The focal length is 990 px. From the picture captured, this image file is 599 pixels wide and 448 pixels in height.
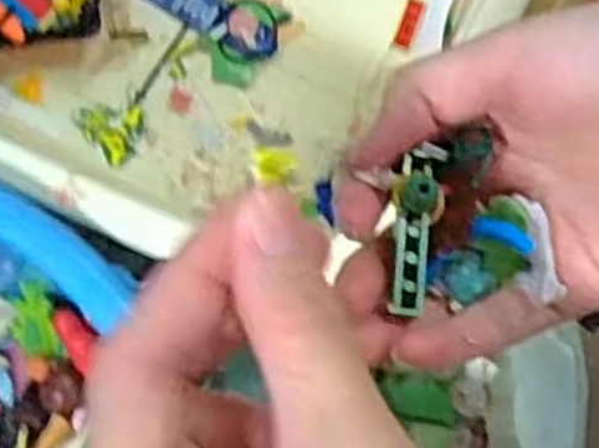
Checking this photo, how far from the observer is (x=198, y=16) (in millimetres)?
749

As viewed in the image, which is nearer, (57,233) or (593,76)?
(593,76)

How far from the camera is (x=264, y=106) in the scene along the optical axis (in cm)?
73.7

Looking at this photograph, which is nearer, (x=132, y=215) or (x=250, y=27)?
(x=132, y=215)

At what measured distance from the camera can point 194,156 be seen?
73.2 cm

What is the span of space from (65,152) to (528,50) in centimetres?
54.3

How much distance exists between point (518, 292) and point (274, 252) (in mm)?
106

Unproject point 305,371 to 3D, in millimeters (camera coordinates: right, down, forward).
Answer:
(1, 28, 188)

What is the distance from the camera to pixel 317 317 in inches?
7.54

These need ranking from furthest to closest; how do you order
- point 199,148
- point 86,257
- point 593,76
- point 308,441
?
point 199,148
point 86,257
point 593,76
point 308,441

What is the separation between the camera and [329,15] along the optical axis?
746 millimetres

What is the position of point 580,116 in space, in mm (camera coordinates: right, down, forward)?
(74, -28, 257)

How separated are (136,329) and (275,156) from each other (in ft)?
1.75

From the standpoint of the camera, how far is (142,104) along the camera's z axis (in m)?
0.75

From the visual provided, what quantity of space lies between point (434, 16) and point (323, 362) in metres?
0.58

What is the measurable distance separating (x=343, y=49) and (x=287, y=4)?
0.182ft

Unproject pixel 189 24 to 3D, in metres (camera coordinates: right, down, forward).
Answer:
(-0.084, -0.153, 0.750)

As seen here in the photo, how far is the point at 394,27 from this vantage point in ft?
2.43

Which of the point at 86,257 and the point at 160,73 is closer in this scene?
the point at 86,257

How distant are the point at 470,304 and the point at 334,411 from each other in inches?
4.37

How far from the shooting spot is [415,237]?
0.911 feet

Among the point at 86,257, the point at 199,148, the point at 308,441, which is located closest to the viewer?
the point at 308,441

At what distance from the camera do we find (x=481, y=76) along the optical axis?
0.26m
